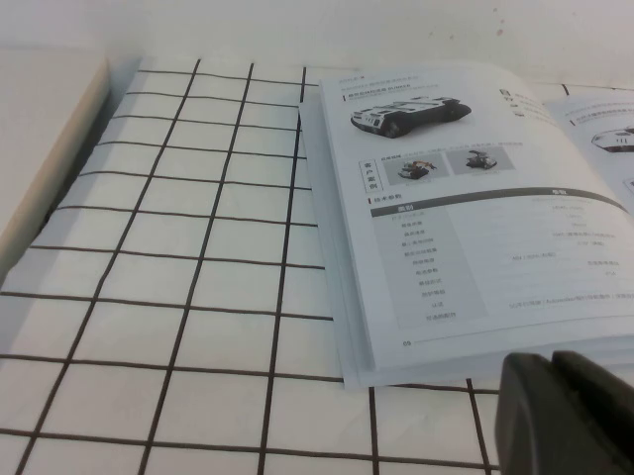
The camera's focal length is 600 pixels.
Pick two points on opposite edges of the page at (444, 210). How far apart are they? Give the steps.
Actual size ≈ 17.9 cm
Edges: (346, 225), (606, 186)
Apparent size = √((606 - 346)² + (225 - 186)²) = 263 px
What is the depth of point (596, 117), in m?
0.501
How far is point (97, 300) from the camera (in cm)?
33.1
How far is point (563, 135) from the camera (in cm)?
45.4
